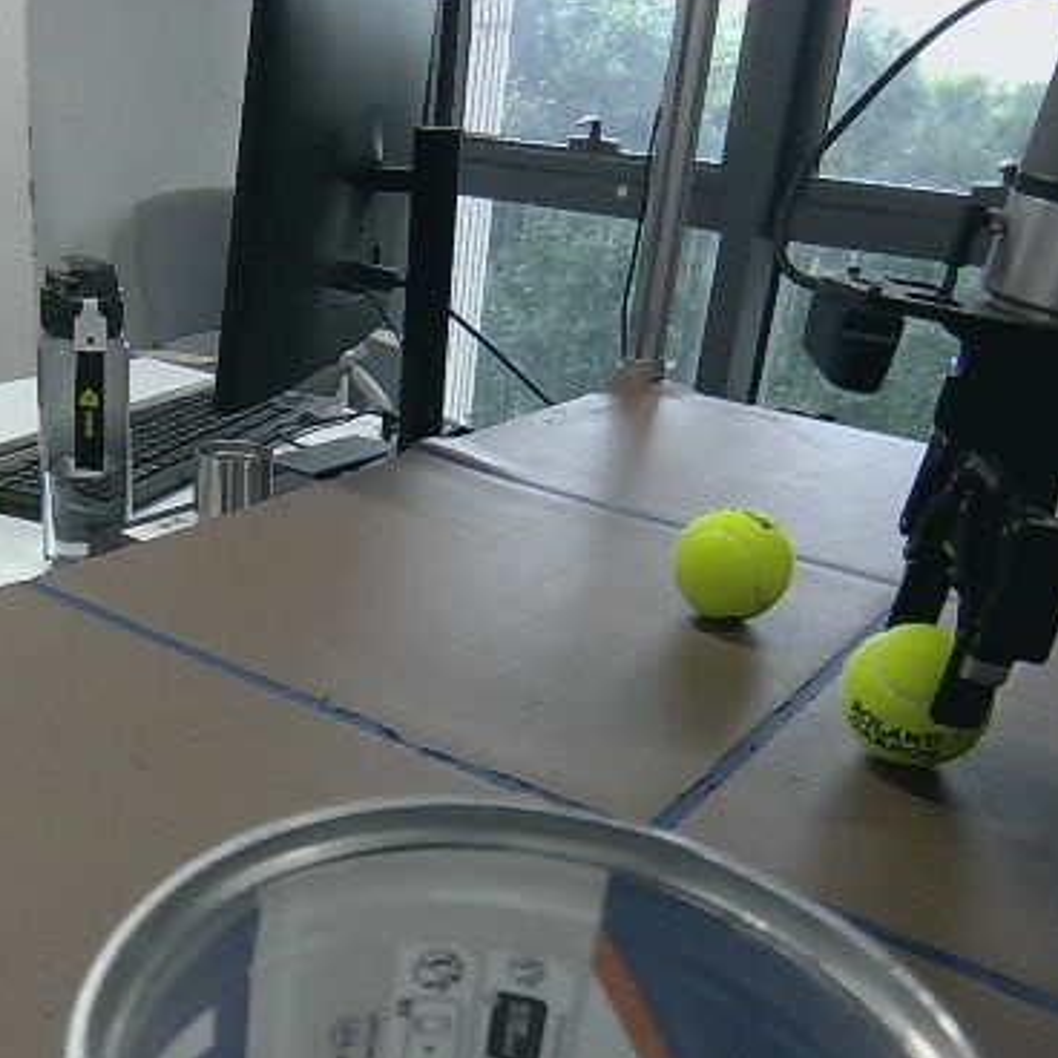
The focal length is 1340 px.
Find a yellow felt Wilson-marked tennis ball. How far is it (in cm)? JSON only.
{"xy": [734, 562], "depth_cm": 75.6}
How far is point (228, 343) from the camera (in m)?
0.98
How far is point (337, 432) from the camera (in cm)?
142.6
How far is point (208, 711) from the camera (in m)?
0.64
